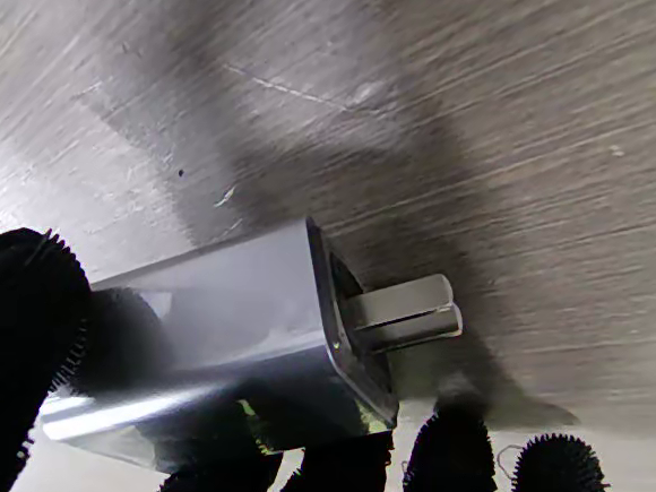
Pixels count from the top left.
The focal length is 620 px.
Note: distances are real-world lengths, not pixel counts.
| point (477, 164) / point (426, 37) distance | 2.3 cm |
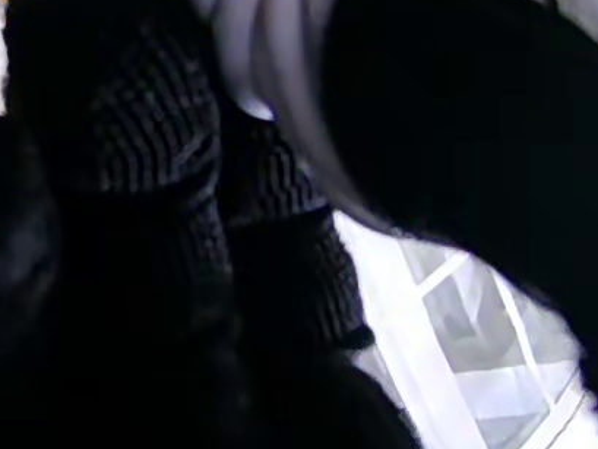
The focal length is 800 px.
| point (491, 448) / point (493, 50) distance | 71.1 cm |
